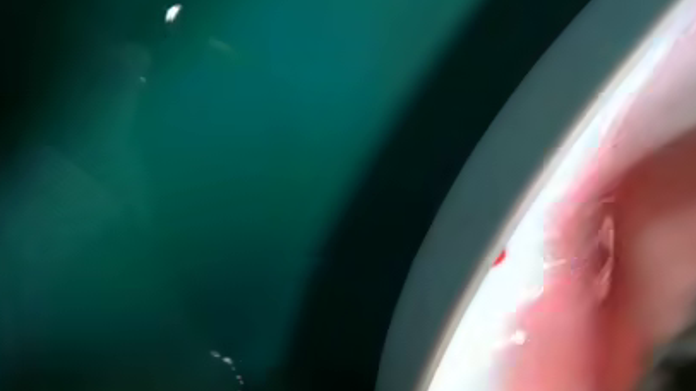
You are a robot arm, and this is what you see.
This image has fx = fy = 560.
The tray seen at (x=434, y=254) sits 8.3 centimetres from the camera.
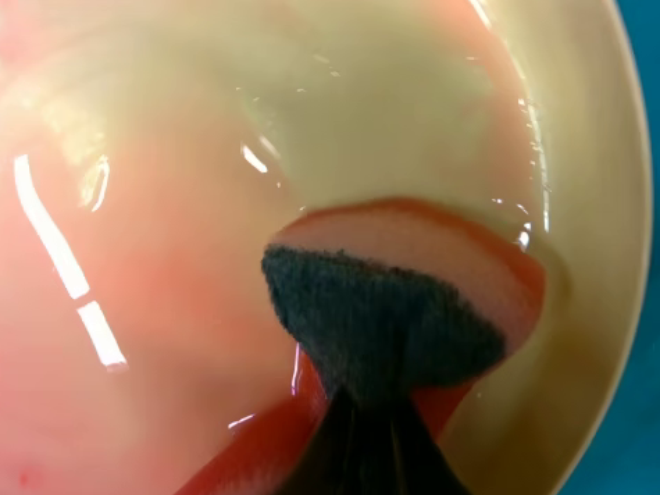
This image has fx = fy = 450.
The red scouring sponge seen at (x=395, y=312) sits 8.9 centimetres from the camera.
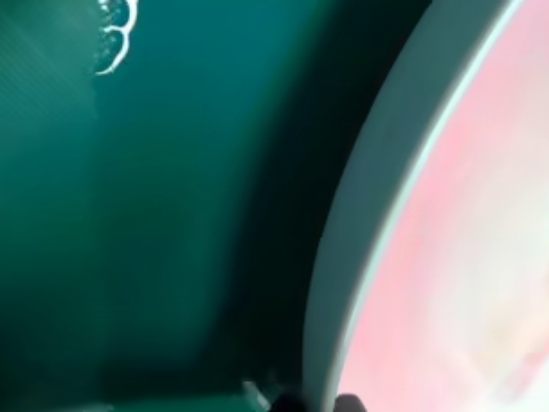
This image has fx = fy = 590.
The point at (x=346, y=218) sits 8.4 centimetres from the camera.
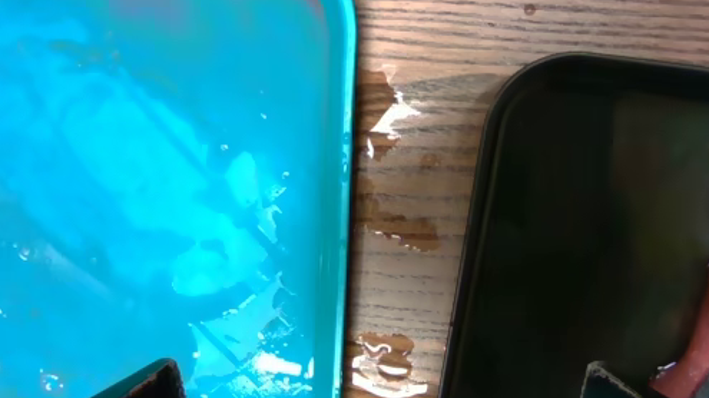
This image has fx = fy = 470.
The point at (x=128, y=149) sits 21.3 centimetres from the camera.
